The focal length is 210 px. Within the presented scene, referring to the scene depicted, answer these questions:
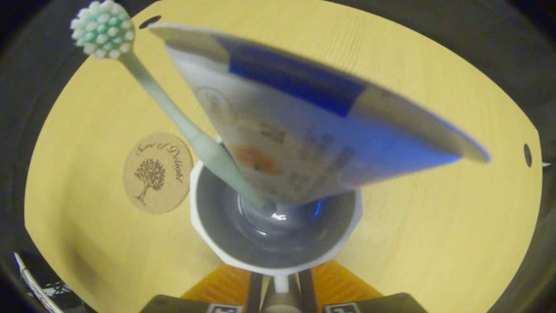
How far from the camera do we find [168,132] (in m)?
0.180

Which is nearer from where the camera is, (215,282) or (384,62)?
(215,282)

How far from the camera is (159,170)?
0.169 meters

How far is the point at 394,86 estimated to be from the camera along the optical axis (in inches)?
7.32

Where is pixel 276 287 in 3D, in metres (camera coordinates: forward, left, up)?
(0.084, 0.001, -0.075)

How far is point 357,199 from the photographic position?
75 millimetres

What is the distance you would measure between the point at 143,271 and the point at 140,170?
117 mm

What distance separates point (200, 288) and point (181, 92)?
203 millimetres

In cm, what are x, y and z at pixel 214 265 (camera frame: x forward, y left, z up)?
(14.5, 5.4, -10.3)

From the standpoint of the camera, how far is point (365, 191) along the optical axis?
155 millimetres

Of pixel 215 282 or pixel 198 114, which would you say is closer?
pixel 215 282

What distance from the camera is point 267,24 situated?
22.3cm

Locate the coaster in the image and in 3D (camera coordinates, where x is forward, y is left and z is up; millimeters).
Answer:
[156,173], at (168, 114, -16)

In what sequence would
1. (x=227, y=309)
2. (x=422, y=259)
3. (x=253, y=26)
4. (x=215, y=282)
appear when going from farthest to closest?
(x=253, y=26) > (x=422, y=259) > (x=215, y=282) > (x=227, y=309)

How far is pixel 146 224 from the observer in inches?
6.16

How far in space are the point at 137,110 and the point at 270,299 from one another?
24.1cm

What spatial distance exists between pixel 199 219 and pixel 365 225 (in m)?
0.130

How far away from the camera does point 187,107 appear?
18.8 centimetres
